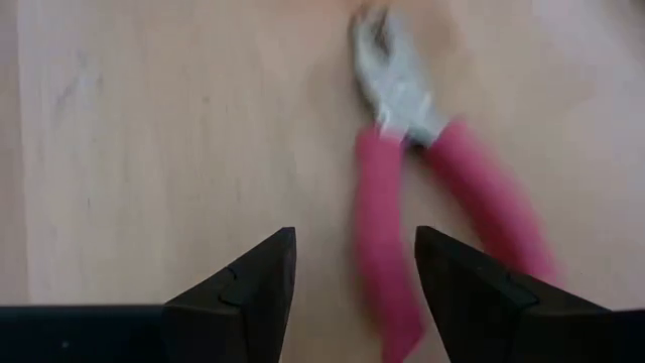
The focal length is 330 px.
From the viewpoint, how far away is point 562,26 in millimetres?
160

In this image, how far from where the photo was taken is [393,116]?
5.11 inches

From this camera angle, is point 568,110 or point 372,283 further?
point 568,110

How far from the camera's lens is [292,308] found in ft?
0.357

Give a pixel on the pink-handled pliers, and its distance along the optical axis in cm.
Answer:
(380, 192), 11.6 cm

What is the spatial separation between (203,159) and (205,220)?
0.024 m

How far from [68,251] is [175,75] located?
3.07 inches

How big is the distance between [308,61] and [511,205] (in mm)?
100

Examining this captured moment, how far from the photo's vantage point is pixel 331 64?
5.66 inches

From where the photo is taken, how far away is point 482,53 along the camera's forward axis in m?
0.151

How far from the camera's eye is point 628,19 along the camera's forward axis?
0.540 feet

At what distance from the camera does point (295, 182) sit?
0.407 ft

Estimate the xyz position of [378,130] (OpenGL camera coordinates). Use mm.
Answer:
(21, 21, -127)

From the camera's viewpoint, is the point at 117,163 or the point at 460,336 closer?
the point at 460,336

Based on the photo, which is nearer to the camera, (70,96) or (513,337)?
(513,337)

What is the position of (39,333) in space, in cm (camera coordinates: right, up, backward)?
(-3.2, -1.7, -3.6)

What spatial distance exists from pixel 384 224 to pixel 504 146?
0.066 m

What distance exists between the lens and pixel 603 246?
12.3 centimetres
